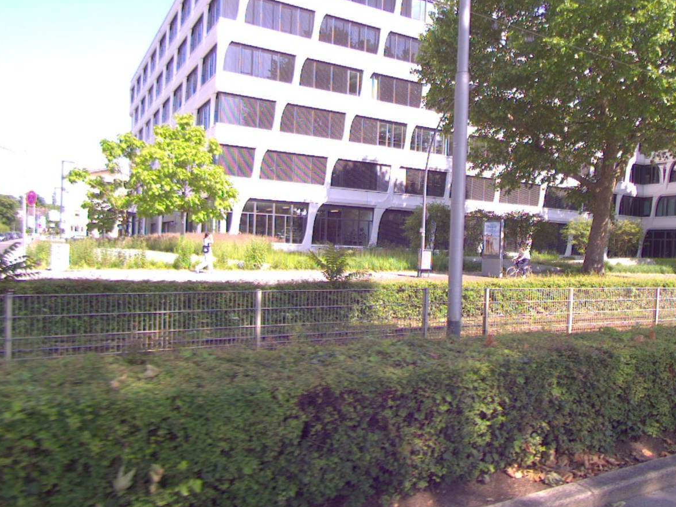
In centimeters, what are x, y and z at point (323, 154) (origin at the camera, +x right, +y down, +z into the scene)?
(-108, -741, 4421)

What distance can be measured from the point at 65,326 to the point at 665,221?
63850 mm

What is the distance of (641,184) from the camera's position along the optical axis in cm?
6167

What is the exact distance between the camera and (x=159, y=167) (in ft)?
97.0

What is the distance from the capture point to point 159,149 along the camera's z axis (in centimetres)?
2782

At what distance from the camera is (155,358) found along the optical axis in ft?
23.7

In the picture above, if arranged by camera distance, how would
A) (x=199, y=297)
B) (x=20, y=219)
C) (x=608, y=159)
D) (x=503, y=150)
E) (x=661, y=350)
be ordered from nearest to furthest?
(x=661, y=350)
(x=199, y=297)
(x=608, y=159)
(x=20, y=219)
(x=503, y=150)

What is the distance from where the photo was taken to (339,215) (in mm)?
45048

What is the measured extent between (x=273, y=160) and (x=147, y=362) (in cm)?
3639

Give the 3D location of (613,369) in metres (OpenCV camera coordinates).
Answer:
(2.06, 0.83, 4.07)

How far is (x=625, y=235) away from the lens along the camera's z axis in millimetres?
45561

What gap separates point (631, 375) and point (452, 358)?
5.18ft

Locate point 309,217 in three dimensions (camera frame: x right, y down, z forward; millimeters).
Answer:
(-2099, -2679, 43669)

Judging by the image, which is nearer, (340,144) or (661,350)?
(661,350)

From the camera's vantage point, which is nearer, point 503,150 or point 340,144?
point 503,150

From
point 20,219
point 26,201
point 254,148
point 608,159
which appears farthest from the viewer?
point 254,148

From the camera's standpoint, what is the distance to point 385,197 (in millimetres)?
46639

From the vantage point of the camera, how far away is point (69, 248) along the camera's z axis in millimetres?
26430

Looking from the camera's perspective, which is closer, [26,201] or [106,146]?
[26,201]

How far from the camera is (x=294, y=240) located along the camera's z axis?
43277 millimetres

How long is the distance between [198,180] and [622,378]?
27.6 meters

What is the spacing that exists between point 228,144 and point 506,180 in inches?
786

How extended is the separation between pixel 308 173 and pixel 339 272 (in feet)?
110
